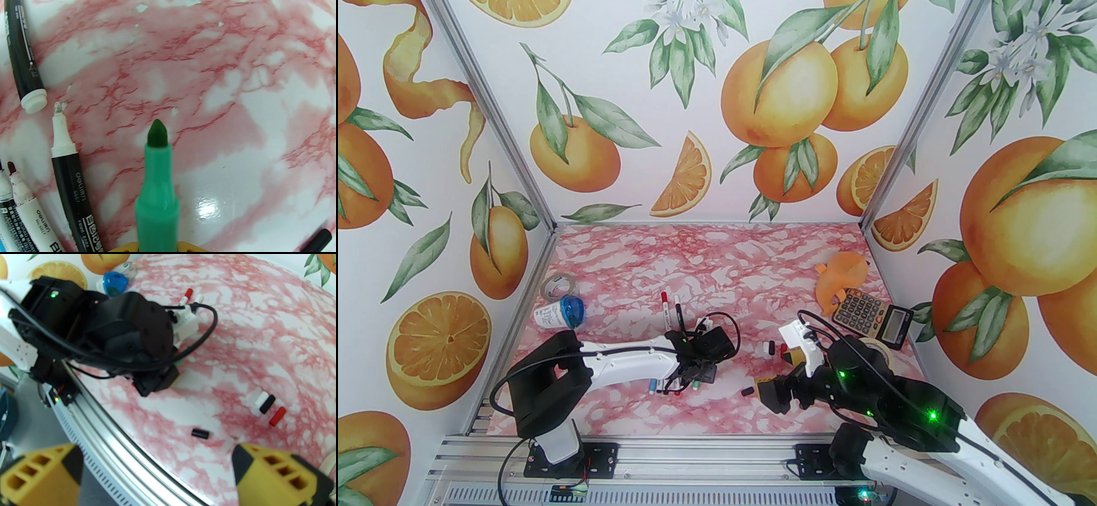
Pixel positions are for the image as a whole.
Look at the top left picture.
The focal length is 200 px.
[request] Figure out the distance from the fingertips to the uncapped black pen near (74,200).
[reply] 0.041 meters
